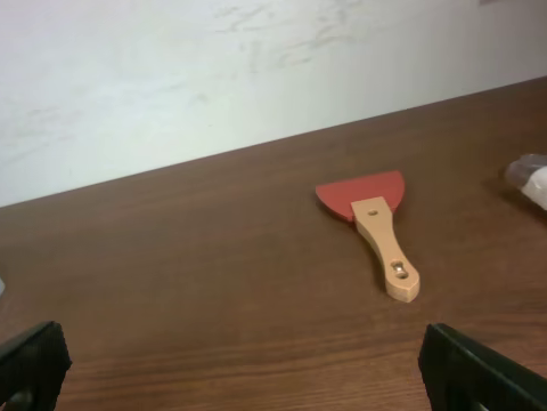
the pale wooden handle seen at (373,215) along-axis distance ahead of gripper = 0.260m
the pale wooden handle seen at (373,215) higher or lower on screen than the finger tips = higher
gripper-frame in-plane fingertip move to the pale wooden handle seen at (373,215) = right 0.131m, down 0.092m
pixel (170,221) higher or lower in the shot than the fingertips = higher
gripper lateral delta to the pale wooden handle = right 0.131m
